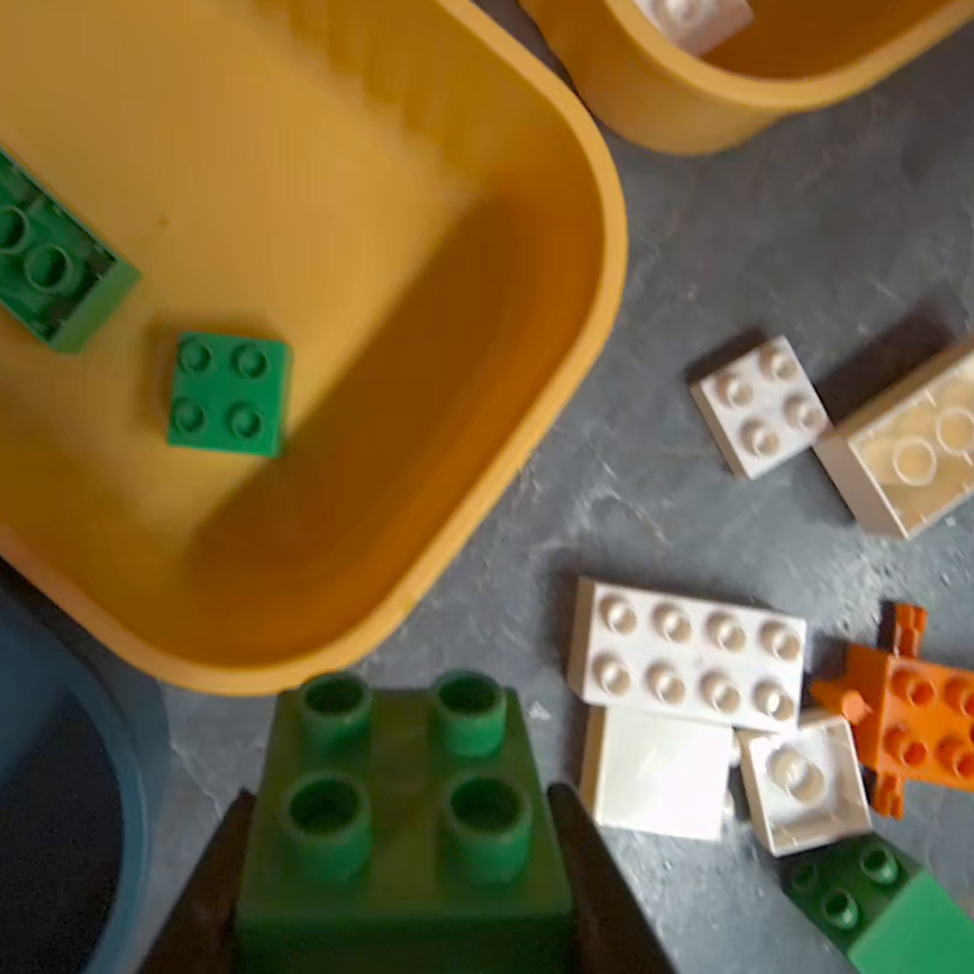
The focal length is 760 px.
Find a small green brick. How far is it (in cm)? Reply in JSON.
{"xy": [861, 890], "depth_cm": 21.6}
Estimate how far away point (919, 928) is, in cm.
20.6
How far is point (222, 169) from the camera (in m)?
0.24
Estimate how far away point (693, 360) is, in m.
0.25
